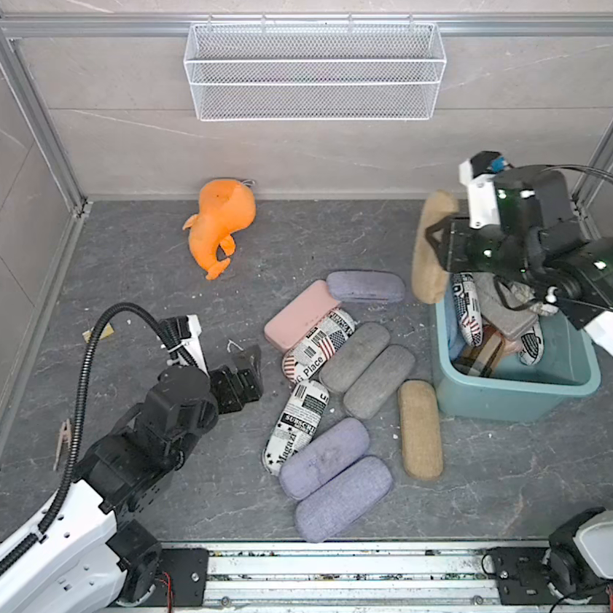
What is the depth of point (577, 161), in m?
1.197
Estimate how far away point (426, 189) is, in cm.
125.9
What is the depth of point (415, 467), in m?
0.821
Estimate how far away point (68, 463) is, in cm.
53.1
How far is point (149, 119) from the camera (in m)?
1.104
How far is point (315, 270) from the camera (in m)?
1.107
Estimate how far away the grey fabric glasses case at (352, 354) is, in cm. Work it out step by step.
True size ≈ 15.9 cm
Opposite edges: (320, 383), (383, 326)
Apparent size = √((383 − 320)² + (383 − 326)²) = 85 px
Focal length ≈ 530 px
Distance from the camera = focal length × true size ÷ apparent size = 530 × 15.9 ÷ 85 = 99.1 cm
